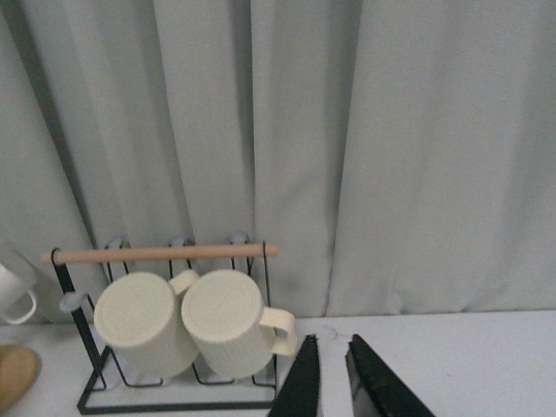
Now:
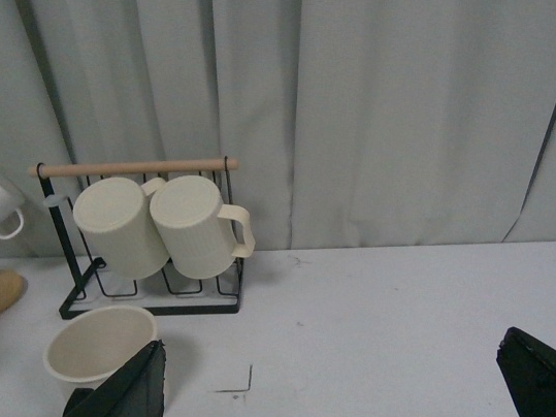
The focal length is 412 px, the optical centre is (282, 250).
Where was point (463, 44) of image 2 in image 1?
[538, 111]
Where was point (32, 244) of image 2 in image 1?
[44, 311]
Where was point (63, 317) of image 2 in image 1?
[82, 413]
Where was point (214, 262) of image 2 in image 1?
[251, 364]
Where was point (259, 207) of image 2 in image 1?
[295, 279]
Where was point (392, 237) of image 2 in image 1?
[438, 305]
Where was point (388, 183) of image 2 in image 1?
[439, 253]
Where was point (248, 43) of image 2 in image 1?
[290, 114]
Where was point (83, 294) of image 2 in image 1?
[102, 382]
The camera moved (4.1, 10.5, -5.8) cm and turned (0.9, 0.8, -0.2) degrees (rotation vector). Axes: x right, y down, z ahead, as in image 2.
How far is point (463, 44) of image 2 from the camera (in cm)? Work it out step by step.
Same point in image 1: (538, 111)
Lens distortion: small
With the camera's turn undone = (538, 111) rotated by (-0.9, -0.8, 0.2) degrees = (529, 120)
Shift in y = 120 − 44 = 76 px
Pixels from centre = 120 − 250 = -130 px
Depth = (focal length × move down − pixels from centre × move ahead) ÷ shift = (412 × 10.5 − (-130) × (-5.8)) ÷ 76 = (4326 − 754) ÷ 76 = 3572 ÷ 76 = 47.0 cm
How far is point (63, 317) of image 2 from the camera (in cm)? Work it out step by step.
Same point in image 1: (82, 413)
Lens distortion: small
With the camera's turn undone = (82, 413) rotated by (-0.9, -0.8, 0.2) degrees = (73, 421)
Shift in y = 421 − 317 = 104 px
Pixels from centre = 421 − 250 = 171 px
Depth = (focal length × move down − pixels from centre × move ahead) ÷ shift = (412 × 10.5 − 171 × (-5.8)) ÷ 104 = (4326 − (-991.8)) ÷ 104 = 5317.8 ÷ 104 = 51.1 cm
